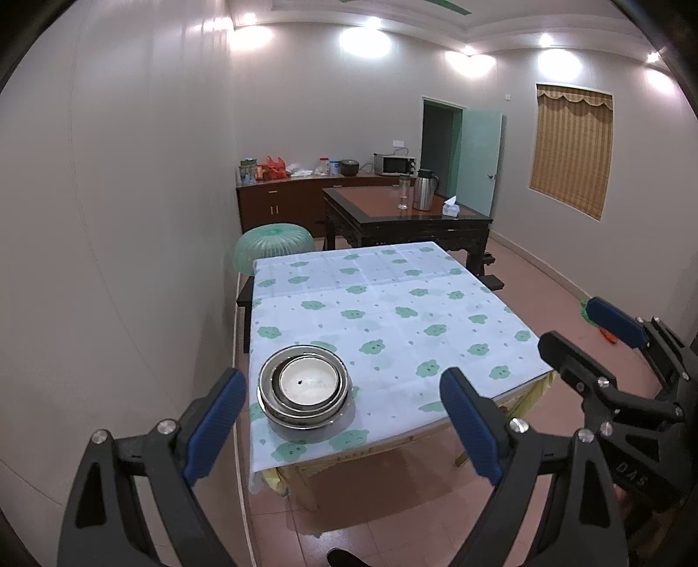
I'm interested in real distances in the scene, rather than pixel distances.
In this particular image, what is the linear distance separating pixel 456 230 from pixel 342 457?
4.768ft

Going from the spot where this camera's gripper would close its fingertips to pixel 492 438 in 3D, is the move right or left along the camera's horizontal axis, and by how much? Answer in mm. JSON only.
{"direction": "right", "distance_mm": 52}

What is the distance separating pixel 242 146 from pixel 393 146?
203.9cm

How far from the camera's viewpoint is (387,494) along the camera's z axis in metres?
0.939

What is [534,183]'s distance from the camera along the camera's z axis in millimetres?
2566

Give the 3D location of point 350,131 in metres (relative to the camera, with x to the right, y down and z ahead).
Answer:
(0.130, -2.186, 3.019)

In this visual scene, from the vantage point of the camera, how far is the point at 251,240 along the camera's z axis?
1610 millimetres

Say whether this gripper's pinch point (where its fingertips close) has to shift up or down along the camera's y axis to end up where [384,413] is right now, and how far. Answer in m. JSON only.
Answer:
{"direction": "down", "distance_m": 0.192}

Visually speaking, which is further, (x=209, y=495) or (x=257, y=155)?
(x=257, y=155)

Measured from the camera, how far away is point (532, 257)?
2.852m

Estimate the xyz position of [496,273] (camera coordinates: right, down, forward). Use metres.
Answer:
(1.723, -0.275, 2.603)

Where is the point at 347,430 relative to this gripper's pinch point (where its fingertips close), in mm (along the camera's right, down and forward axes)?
(13, 208, 318)

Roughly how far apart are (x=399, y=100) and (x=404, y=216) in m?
2.746

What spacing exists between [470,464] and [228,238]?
2.177 meters

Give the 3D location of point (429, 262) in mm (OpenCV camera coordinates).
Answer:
(353, -141, 1020)

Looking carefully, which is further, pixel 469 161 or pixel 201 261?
pixel 469 161

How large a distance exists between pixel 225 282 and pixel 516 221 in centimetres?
360.7

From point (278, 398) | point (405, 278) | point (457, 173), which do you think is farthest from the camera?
point (457, 173)

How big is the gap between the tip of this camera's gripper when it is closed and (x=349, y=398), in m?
0.361

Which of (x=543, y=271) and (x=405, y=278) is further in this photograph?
(x=543, y=271)

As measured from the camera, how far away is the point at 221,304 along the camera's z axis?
1.427 meters

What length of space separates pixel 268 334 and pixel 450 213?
134.9cm

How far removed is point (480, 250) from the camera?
1.662m

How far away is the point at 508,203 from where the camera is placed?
3076mm

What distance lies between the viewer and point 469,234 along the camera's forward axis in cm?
156.2

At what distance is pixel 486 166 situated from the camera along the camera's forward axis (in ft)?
10.433

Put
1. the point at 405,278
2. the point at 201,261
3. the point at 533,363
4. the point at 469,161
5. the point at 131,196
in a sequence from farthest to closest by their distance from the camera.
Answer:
the point at 469,161, the point at 201,261, the point at 405,278, the point at 533,363, the point at 131,196
